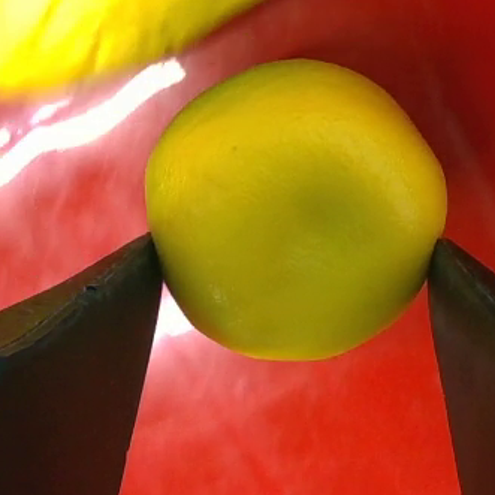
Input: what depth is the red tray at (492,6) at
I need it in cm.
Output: 13.7 centimeters
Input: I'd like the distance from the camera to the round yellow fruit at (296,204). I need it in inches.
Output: 4.8 inches
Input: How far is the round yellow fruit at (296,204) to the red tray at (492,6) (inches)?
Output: 2.6 inches
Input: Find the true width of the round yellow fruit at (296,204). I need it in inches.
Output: 2.5 inches
